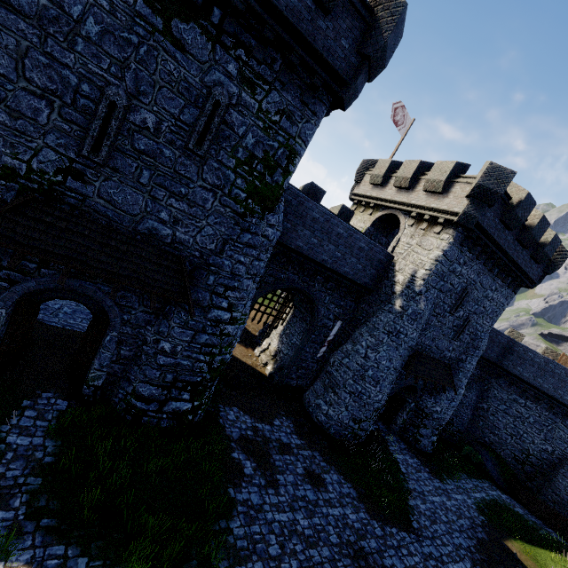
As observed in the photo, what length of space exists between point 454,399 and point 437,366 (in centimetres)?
415

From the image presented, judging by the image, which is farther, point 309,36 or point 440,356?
point 440,356

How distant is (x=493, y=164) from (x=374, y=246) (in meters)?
6.89

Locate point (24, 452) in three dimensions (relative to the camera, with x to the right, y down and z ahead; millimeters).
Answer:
(-7370, 4775, 8062)

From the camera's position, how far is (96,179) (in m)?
8.33

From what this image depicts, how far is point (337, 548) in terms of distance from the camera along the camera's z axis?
10.2m

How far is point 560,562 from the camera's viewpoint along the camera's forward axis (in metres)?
15.7

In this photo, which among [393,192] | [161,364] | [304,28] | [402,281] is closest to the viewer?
[304,28]

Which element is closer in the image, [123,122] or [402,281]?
[123,122]

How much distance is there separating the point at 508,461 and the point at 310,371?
20179 millimetres

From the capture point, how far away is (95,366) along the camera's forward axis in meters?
10.3

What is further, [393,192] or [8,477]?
[393,192]

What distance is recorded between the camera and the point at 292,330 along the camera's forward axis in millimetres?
19953

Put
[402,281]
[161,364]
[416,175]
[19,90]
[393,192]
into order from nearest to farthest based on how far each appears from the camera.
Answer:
[19,90] < [161,364] < [402,281] < [416,175] < [393,192]

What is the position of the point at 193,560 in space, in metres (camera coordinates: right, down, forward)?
(-2.48, 7.60, 7.80)

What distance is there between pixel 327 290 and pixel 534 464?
2397 cm

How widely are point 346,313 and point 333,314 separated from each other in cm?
107

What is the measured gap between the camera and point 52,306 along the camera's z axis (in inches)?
569

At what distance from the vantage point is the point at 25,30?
671 centimetres

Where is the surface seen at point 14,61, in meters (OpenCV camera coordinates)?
(-6.48, -5.35, 6.83)

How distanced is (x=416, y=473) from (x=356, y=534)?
8.48m

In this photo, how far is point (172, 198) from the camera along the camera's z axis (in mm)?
9312

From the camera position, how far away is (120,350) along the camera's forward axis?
10562 mm
